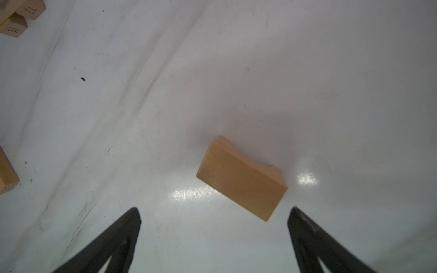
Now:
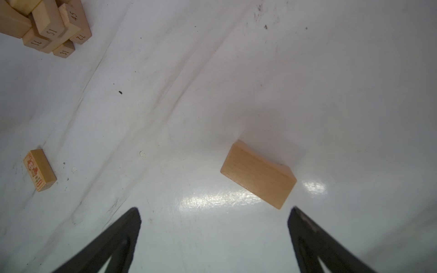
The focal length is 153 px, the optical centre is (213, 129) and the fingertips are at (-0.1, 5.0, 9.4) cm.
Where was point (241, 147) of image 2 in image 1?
[221, 147]
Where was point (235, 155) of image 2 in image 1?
[214, 157]
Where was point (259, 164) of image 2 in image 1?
[242, 167]
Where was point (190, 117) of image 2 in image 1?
[165, 109]
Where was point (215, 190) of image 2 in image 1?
[195, 194]
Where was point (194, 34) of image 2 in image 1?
[165, 6]
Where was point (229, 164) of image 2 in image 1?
[207, 167]
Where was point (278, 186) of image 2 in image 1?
[266, 194]
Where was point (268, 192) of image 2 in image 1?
[253, 202]
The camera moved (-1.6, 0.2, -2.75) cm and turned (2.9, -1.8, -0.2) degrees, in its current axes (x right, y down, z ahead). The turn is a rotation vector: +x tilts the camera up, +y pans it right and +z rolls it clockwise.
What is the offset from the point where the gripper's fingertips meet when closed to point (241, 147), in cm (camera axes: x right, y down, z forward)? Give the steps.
In image 1: (221, 147)
Lens distortion: small
Corrected for the turn = (221, 147) rotated by (-2.9, 1.8, 0.2) degrees = (226, 155)
Disparity in x = 226 − 241 = -15 px
Pixels from centre = 226 − 213 = 13 px
Depth = (focal length × move right − pixels from centre × move ahead) ÷ disparity = (153 × (-1.6) − 13 × (-2.75)) ÷ (-15) = (-244.8 − (-35.75)) ÷ (-15) = -209.05 ÷ (-15) = 13.9 cm
Right of the camera = (x − centre x) × depth ÷ focal length = (241 − 213) × 13.9 ÷ 153 = 2.5 cm
Down from the camera = (y − centre y) × depth ÷ focal length = (147 − 129) × 13.9 ÷ 153 = 1.6 cm
From the fingertips = (right, down, depth) − fingertips = (2.5, 1.6, 13.9) − (-0.1, 5.0, 9.4) = (2.6, -3.4, 4.5) cm
Would closing now pinch that exact spot? no
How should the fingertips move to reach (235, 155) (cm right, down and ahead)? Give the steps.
In image 1: (214, 157)
Lens distortion: small
Corrected for the turn = (214, 157) rotated by (-2.9, 1.8, 0.2) degrees = (219, 165)
Disparity in x = 219 − 235 = -16 px
Pixels from centre = 219 − 213 = 6 px
Depth = (focal length × move right − pixels from centre × move ahead) ÷ disparity = (153 × (-1.6) − 6 × (-2.75)) ÷ (-16) = (-244.8 − (-16.5)) ÷ (-16) = -228.3 ÷ (-16) = 14.3 cm
Right of the camera = (x − centre x) × depth ÷ focal length = (235 − 213) × 14.3 ÷ 153 = 2.1 cm
Down from the camera = (y − centre y) × depth ÷ focal length = (155 − 129) × 14.3 ÷ 153 = 2.4 cm
From the fingertips = (right, down, depth) − fingertips = (2.1, 2.4, 14.3) − (-0.1, 5.0, 9.4) = (2.2, -2.6, 4.9) cm
Would closing now pinch that exact spot? no
